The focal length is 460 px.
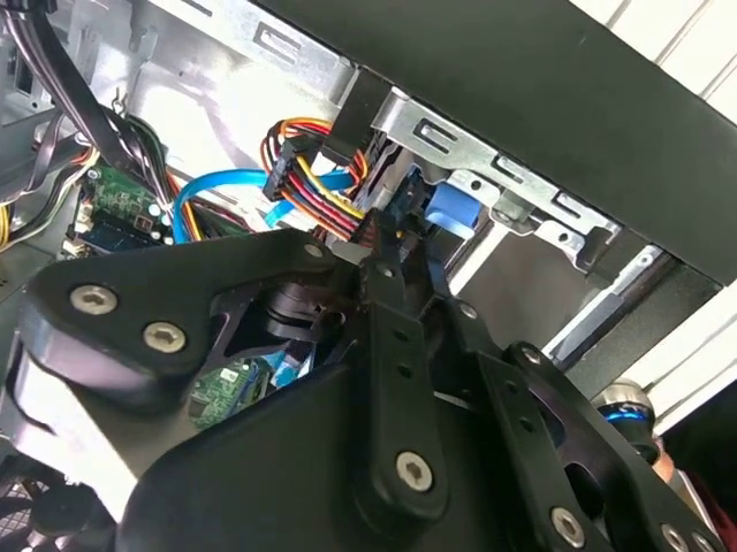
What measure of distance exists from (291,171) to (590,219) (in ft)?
0.31

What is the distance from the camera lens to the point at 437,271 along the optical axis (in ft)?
0.45

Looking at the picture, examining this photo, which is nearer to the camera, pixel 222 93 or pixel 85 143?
pixel 85 143

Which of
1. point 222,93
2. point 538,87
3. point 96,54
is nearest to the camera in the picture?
point 538,87

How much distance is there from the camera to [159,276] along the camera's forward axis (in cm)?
7.9

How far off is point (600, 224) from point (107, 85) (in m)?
0.23

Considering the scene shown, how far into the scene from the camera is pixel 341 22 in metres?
0.11

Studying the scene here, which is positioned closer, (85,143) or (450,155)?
(450,155)

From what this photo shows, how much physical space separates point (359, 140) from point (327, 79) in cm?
1.8

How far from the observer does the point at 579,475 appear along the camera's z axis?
98 millimetres

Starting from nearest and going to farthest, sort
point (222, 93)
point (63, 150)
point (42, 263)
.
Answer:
point (63, 150), point (222, 93), point (42, 263)

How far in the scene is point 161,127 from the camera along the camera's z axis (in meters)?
0.29

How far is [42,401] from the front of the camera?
69 mm

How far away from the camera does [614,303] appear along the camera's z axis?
15.2cm

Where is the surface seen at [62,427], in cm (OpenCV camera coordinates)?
(-4.6, 2.3, 6.8)

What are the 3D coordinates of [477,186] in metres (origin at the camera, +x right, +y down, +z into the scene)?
(0.035, -0.028, 0.144)

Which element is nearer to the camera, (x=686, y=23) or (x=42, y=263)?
(x=686, y=23)

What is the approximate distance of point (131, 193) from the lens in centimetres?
30.0

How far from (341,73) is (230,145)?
20.3 cm

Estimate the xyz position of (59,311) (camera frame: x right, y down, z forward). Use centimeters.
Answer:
(-4.3, 0.5, 6.4)

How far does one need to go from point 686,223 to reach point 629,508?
8.8cm

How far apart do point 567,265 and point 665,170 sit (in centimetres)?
7.7

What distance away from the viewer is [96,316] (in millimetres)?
66
